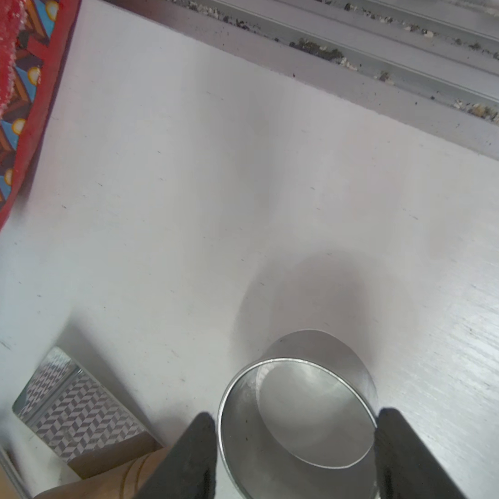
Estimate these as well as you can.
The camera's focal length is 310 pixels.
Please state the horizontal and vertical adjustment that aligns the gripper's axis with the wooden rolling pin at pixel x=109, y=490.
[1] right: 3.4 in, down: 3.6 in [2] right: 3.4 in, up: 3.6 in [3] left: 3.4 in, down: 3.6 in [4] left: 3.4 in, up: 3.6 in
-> [3] left: 3.4 in, down: 3.6 in
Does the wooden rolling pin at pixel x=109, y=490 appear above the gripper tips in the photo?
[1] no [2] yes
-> [1] no
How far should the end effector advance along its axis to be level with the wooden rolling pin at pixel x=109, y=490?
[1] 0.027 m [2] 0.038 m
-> [1] 0.027 m
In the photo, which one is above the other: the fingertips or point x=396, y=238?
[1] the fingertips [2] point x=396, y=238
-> [2] point x=396, y=238
